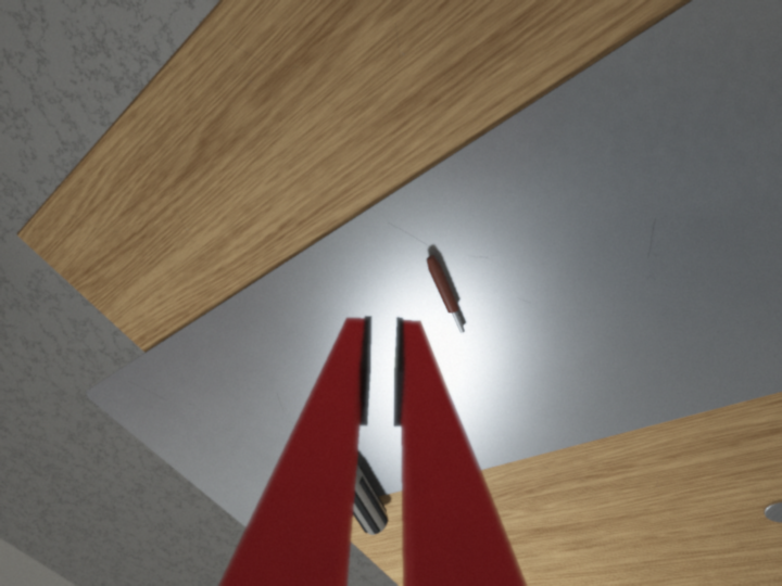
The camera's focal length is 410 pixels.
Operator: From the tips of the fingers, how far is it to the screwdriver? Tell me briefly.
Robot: 30.6 centimeters in a straight line.
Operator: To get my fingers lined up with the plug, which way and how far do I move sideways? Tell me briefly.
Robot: For the plug: 3.3 centimeters to the right.
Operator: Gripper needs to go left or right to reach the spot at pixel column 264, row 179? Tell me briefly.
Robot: I'd say left.
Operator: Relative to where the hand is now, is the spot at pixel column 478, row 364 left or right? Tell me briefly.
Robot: Hmm, right.
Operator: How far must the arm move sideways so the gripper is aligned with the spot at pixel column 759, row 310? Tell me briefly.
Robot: Close to 20.3 centimeters to the right.
